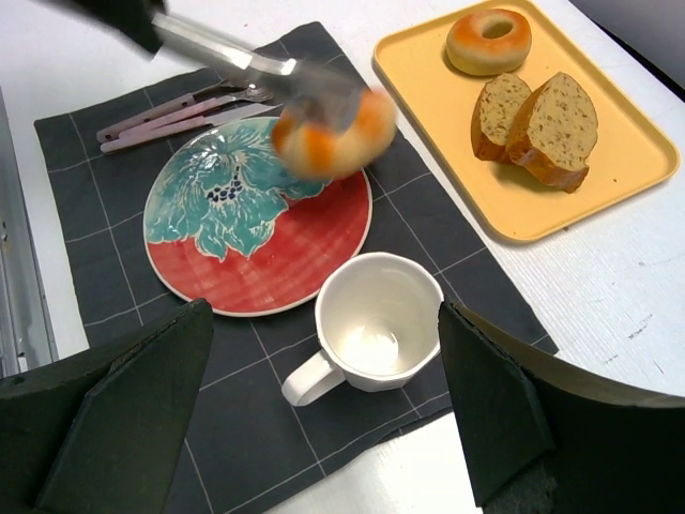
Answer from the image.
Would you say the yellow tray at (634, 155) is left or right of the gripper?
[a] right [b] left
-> [a] right
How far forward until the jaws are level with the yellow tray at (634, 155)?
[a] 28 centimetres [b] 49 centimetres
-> [a] 28 centimetres
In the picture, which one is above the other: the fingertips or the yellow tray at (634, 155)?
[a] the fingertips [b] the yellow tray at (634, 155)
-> [b] the yellow tray at (634, 155)
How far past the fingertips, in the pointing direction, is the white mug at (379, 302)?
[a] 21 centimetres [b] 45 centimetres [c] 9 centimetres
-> [c] 9 centimetres
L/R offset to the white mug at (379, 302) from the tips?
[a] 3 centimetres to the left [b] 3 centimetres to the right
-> [b] 3 centimetres to the right
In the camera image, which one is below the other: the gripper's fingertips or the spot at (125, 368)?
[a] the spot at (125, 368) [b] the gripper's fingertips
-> [a] the spot at (125, 368)
